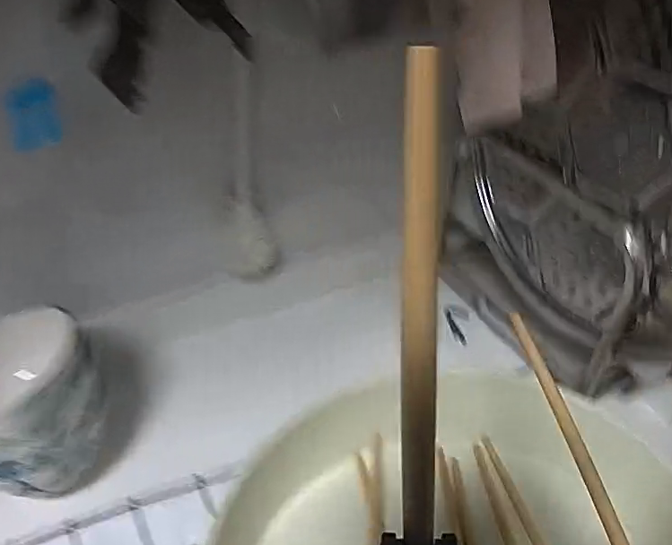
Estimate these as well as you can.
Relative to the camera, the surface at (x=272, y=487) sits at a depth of 0.29 m.
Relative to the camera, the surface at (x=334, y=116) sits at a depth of 0.43 m.
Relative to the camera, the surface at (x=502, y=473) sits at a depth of 0.33 m.
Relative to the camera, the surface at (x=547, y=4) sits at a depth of 0.34 m.
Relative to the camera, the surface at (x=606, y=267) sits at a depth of 0.37 m.
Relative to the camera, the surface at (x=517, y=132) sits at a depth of 0.43 m.
